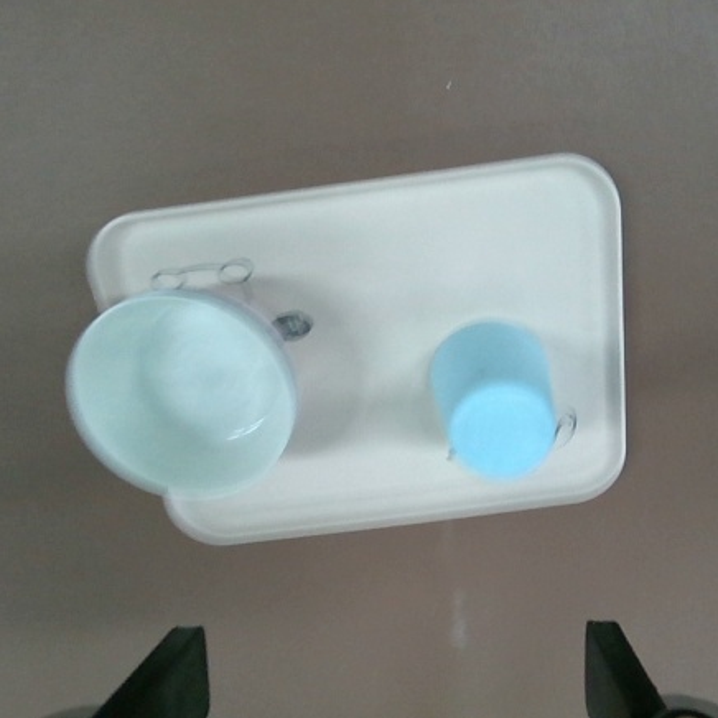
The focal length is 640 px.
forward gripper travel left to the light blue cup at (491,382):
16.3 centimeters
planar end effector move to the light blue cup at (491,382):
right by 3.6 centimeters, up by 5.4 centimeters
